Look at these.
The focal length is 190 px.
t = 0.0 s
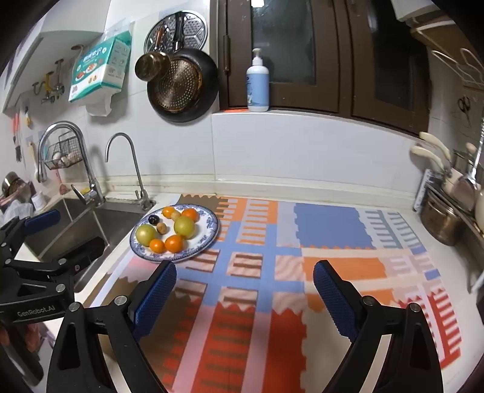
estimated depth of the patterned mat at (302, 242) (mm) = 380
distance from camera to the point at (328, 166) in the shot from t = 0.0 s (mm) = 483
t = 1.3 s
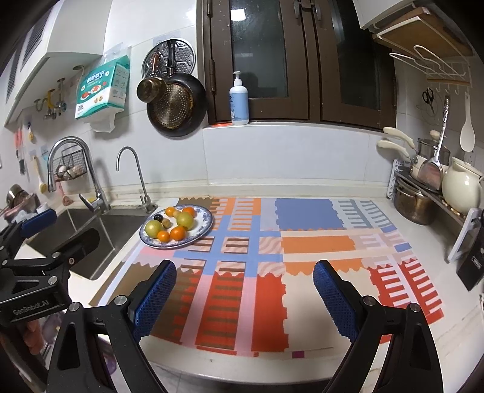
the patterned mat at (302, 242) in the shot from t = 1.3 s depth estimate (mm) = 421
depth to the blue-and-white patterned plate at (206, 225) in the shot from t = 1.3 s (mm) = 485
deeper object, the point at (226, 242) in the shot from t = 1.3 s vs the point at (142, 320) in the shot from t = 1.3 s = point at (226, 242) in the shot from t = 1.3 s
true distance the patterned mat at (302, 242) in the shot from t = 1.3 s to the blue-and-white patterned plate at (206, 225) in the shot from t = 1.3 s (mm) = 250
